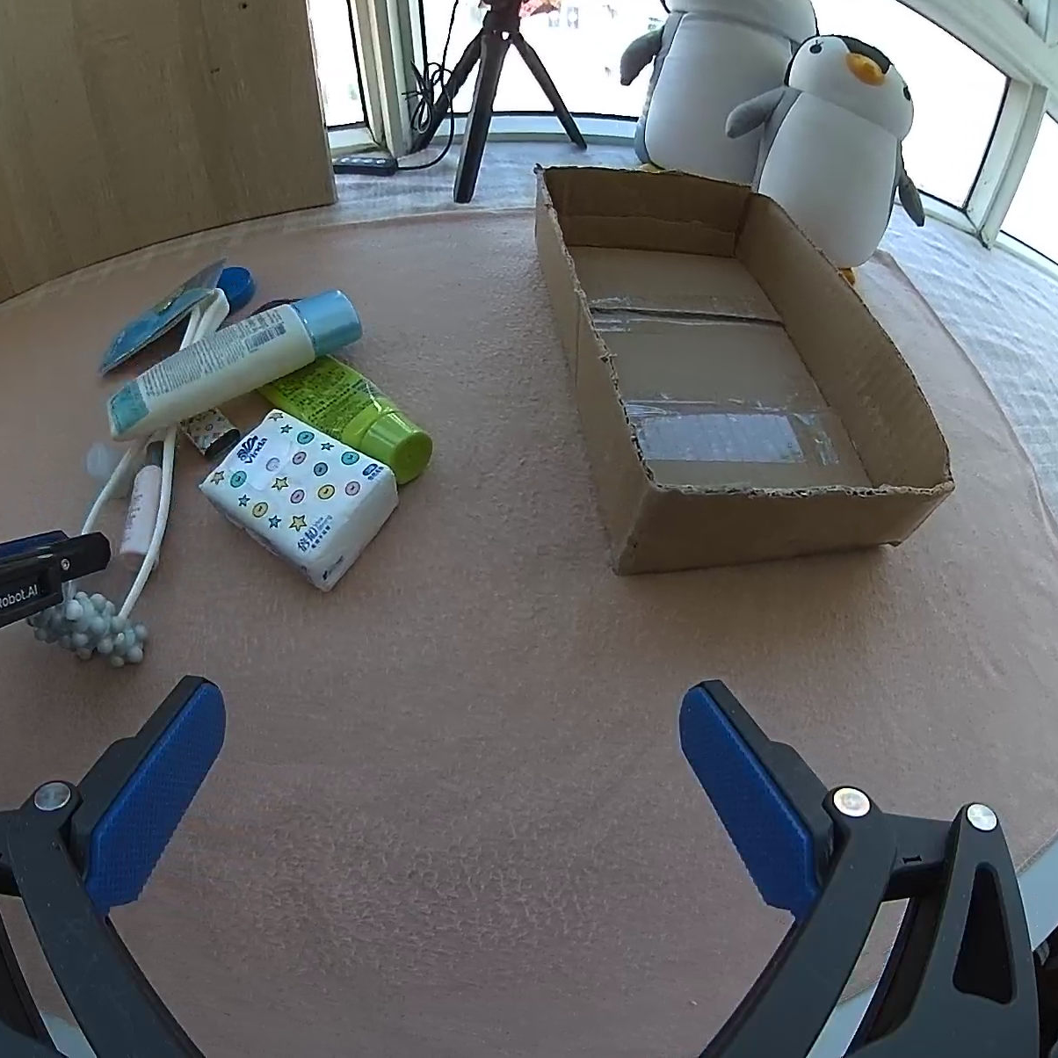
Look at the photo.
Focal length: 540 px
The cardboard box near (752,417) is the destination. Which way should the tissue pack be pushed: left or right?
Right
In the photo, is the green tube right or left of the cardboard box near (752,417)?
Left
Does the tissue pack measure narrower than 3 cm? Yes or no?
No
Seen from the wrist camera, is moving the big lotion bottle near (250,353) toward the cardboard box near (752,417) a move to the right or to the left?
Right
